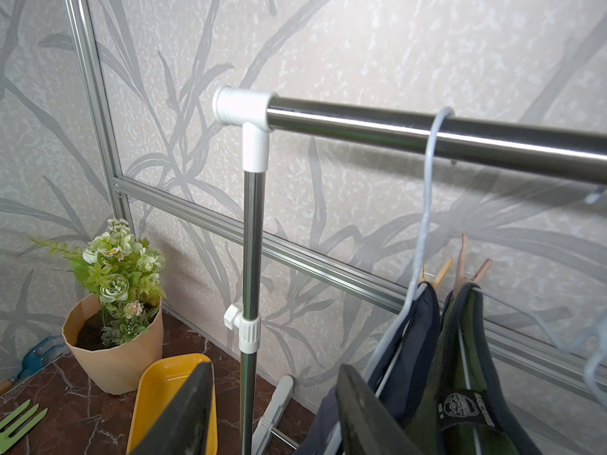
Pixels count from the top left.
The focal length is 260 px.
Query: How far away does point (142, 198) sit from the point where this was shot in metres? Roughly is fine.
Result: around 0.61 meters
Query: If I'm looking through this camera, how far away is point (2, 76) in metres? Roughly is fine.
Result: around 0.43 meters
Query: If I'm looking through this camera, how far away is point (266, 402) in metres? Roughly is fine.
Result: around 0.62 meters
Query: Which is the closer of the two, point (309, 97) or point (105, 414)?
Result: point (309, 97)
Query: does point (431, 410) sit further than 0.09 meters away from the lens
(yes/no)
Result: yes
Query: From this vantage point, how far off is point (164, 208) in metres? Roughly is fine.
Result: around 0.58 meters
